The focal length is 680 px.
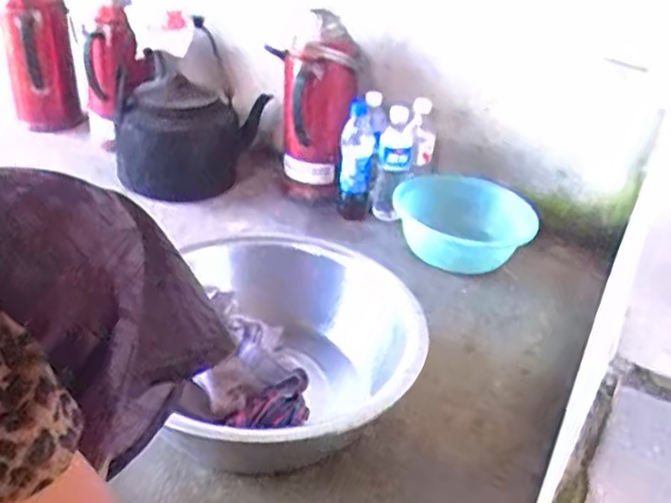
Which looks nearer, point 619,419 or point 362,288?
point 619,419

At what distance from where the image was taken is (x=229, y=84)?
1449 millimetres

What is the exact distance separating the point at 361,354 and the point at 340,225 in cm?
42.3

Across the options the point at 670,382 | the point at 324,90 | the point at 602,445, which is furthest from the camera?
the point at 324,90

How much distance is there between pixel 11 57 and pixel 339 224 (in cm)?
91.7

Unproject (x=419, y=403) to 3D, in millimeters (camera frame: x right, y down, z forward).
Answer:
(120, 216, 972)

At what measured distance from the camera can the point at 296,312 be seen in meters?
1.084

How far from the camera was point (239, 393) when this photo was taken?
0.839m

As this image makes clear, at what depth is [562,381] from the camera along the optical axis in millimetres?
1014

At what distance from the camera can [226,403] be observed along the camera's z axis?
82.0 centimetres

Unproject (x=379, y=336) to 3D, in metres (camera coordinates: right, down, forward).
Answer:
(0.064, 0.124, 0.990)

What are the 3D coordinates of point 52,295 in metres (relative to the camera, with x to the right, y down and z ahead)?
(-0.152, 0.024, 0.366)

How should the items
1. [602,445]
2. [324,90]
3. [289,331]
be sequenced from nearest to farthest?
[602,445] → [289,331] → [324,90]

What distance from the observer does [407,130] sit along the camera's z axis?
135.4 cm

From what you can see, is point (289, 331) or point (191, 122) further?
point (191, 122)

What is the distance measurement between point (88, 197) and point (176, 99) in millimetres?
1126

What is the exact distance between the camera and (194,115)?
1.450 m

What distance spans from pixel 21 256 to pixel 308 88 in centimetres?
101.7

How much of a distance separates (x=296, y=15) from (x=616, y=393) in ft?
3.469

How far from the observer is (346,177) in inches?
53.13

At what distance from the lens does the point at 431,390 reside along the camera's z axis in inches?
38.84

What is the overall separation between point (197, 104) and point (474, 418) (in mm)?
875
